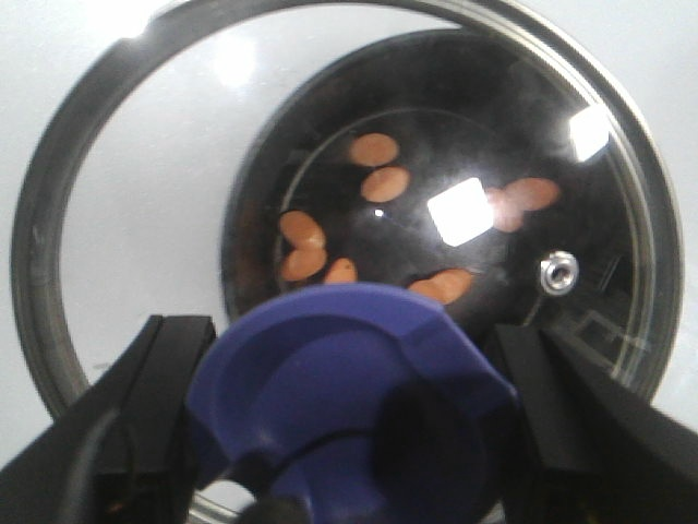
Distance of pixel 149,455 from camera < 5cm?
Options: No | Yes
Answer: No
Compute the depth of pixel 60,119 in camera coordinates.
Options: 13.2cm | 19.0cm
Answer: 13.2cm
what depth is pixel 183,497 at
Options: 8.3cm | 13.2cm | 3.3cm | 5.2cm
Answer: 8.3cm
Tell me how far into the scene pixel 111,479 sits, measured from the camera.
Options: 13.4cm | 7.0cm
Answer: 7.0cm
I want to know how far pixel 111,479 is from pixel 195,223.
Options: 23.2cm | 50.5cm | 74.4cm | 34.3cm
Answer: 23.2cm
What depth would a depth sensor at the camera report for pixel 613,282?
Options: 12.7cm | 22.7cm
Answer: 22.7cm
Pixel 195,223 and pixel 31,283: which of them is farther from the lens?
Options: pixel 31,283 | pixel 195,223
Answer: pixel 195,223
